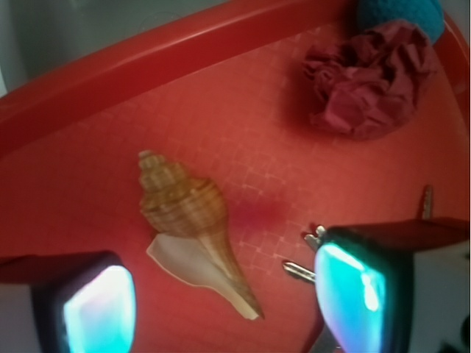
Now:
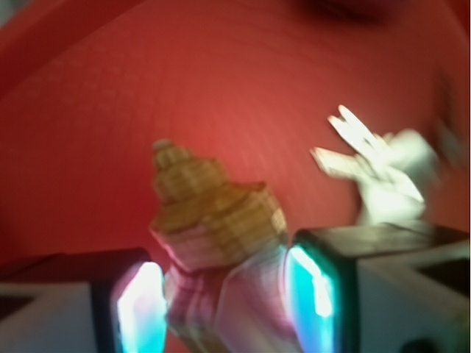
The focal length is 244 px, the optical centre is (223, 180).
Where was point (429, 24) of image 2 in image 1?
[428, 133]
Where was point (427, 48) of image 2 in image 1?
[420, 158]
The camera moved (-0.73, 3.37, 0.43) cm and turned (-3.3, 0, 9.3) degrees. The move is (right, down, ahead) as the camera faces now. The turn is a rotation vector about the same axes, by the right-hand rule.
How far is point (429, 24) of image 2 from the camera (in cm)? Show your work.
Same point in image 1: (428, 133)
Lens distortion: too large to triangulate
Depth ≈ 11.1 cm
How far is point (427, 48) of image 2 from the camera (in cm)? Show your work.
Same point in image 1: (420, 158)
Lens distortion: too large to triangulate
Depth ≈ 11.2 cm
